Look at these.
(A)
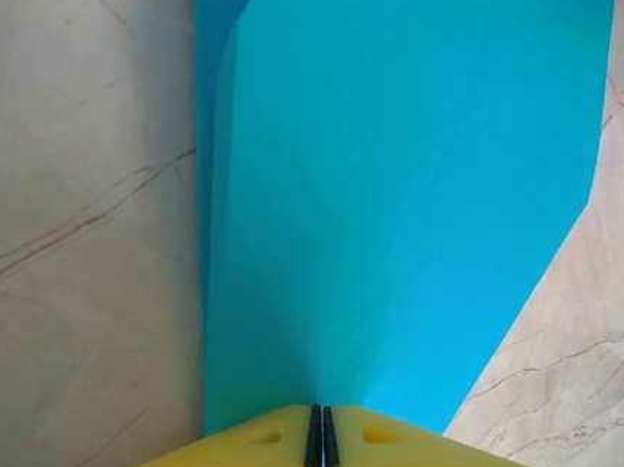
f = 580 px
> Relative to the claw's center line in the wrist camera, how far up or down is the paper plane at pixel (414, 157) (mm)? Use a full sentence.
The gripper's vertical error to the paper plane at pixel (414, 157), expressed in its own frame, is 40 mm up.
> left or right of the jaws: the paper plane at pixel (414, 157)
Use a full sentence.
Measured against the claw, the paper plane at pixel (414, 157) lies right.
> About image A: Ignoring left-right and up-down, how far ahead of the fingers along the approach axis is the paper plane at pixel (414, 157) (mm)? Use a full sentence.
The along-axis distance from the fingertips to the paper plane at pixel (414, 157) works out to 19 mm.
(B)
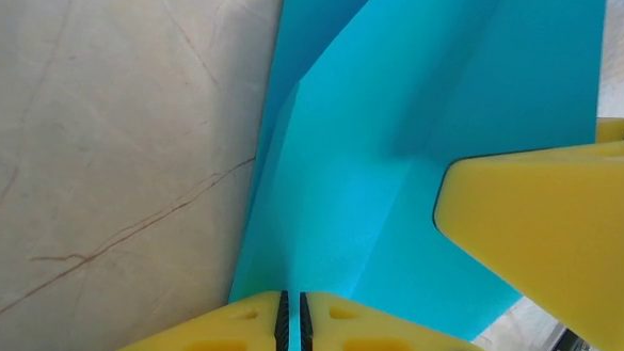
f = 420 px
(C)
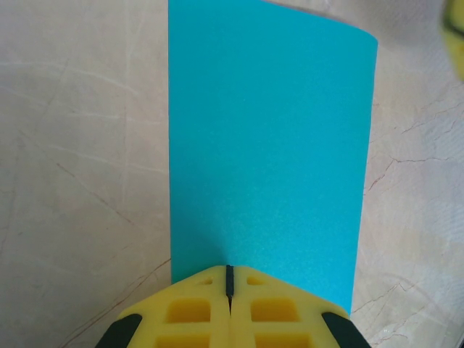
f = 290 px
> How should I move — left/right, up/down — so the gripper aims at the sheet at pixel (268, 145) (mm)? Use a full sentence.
To line the gripper up with the sheet at pixel (268, 145), it should move 13 mm right and 38 mm up.
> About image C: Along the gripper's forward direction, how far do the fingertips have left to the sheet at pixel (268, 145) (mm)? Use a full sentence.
Depth-wise, along the approach, the sheet at pixel (268, 145) lies in front of the fingers by 25 mm.
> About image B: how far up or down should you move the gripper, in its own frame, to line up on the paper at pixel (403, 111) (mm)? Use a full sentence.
The TCP, moving up or down in the tool frame to center on the paper at pixel (403, 111), needs to go 37 mm up.
